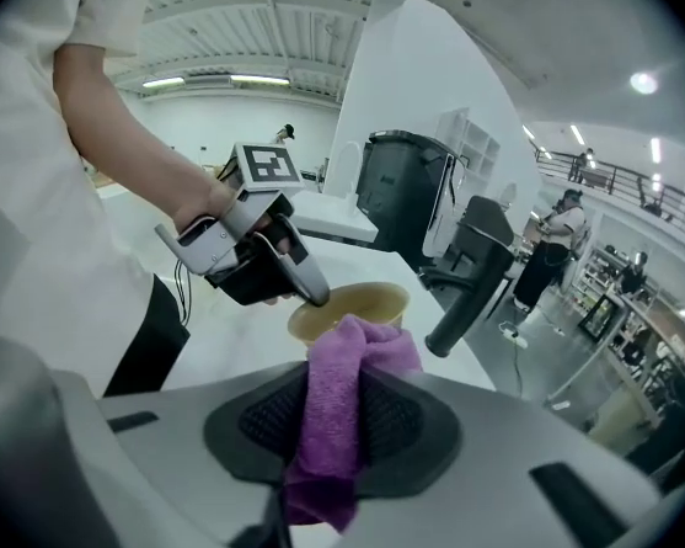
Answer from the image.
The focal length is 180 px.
The bowl at [347, 307] lies at roughly 21.3 centimetres from the camera.
The image puts the surface at [274, 326] at a depth of 24.6 centimetres.
The surface at [322, 281] is farther from the camera than the surface at [230, 267] by 4.3 centimetres.
The range offset of the surface at [198, 382] beyond the surface at [193, 248] is 2.0 centimetres.
